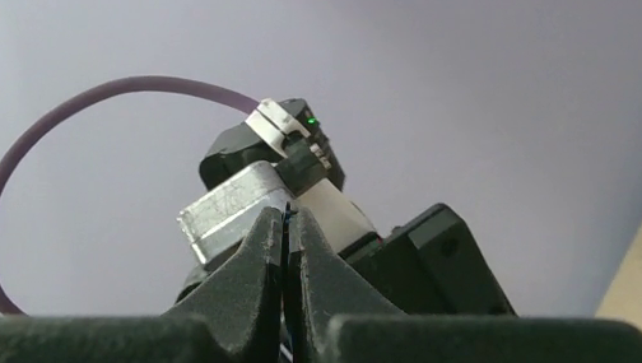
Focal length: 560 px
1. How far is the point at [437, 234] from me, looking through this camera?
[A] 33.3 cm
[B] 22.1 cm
B
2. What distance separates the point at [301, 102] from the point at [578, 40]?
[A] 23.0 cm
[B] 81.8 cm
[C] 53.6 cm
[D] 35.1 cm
C
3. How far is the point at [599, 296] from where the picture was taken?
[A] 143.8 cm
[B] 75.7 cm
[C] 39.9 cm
B
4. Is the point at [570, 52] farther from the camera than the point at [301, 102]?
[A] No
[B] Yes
B
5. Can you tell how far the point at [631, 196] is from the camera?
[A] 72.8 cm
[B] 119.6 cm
A
